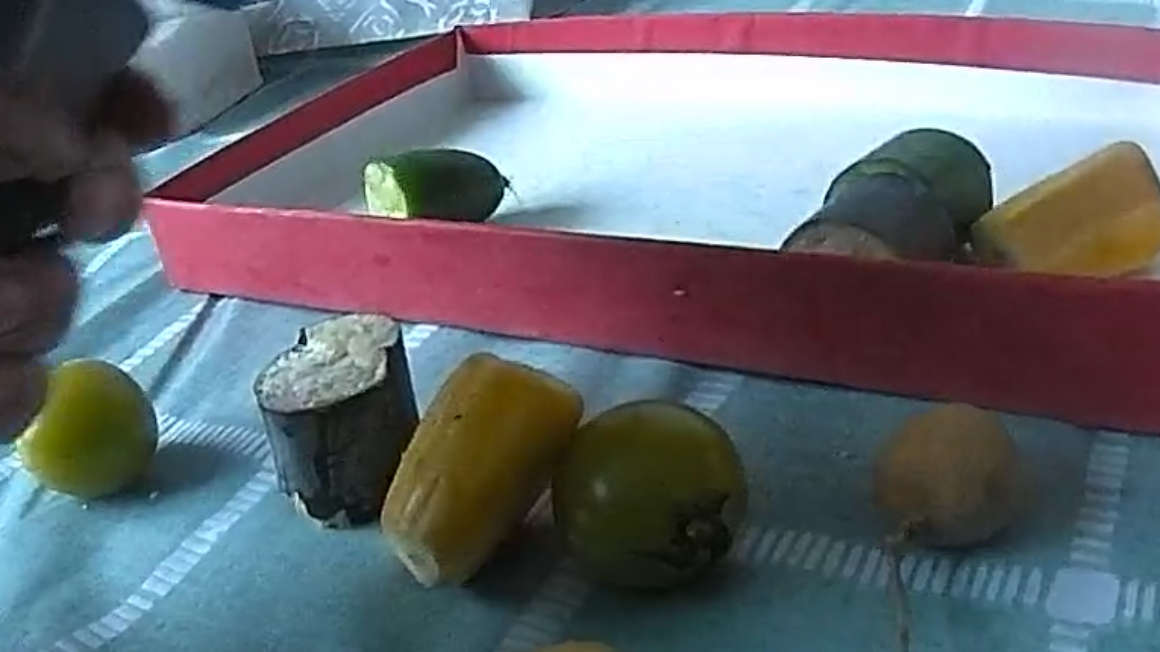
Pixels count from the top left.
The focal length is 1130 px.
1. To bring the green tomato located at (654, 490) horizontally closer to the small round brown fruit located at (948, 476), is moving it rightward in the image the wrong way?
no
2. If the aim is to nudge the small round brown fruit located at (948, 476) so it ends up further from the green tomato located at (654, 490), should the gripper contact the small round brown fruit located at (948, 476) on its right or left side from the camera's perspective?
left
